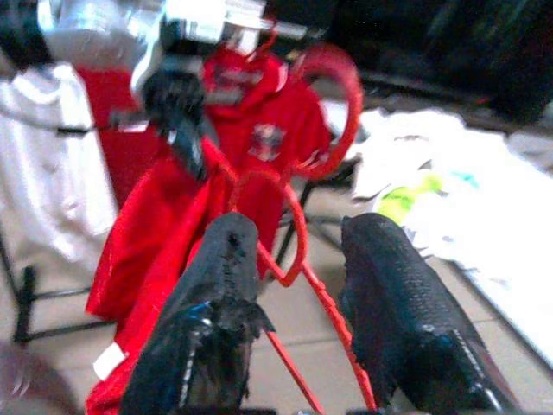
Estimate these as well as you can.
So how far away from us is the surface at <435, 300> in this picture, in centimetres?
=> 6.1 centimetres or so.
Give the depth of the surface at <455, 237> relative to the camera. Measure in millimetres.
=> Somewhere near 549 millimetres.
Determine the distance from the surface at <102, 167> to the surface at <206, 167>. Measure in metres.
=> approx 0.524 metres
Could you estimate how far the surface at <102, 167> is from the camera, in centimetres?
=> About 70.0 centimetres from the camera.
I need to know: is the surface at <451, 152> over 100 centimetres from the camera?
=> No.
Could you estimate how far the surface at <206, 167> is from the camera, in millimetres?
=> Looks like 273 millimetres.
